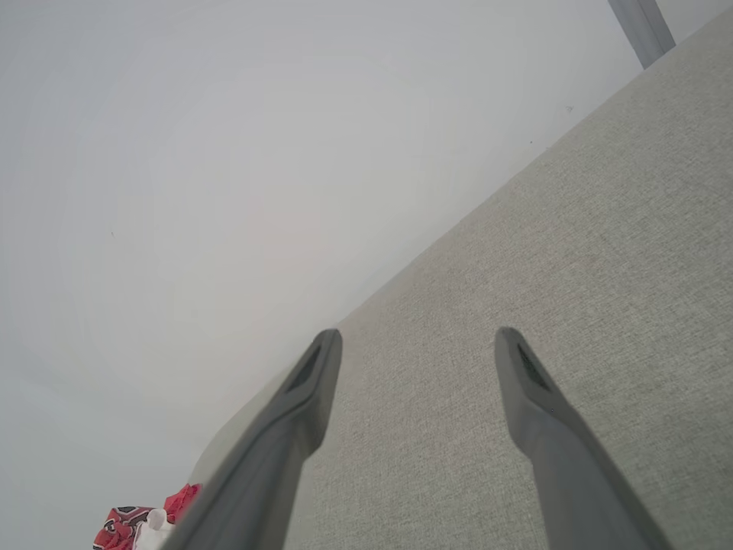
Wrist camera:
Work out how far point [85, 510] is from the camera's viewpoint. 92.3 cm
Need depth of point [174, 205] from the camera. 64.3 cm
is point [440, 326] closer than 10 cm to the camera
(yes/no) no
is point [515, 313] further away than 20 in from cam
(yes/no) no
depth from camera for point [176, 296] 74.7 cm
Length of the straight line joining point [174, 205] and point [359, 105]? 34.2 cm
